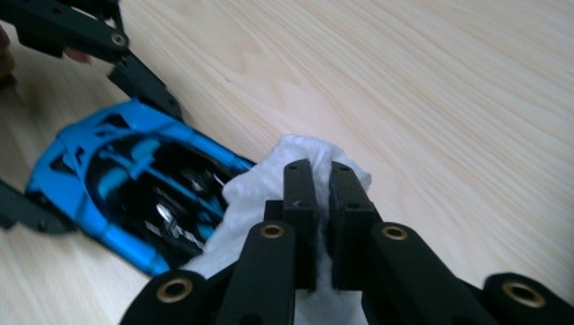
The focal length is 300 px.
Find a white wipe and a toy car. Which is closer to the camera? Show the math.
White wipe: pixel (328, 306), depth ≈ 7.9 cm
Toy car: pixel (131, 172), depth ≈ 12.7 cm
Depths: 7.9 < 12.7
Answer: white wipe
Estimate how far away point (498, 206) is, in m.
0.156
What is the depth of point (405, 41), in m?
0.221
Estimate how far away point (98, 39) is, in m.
0.130
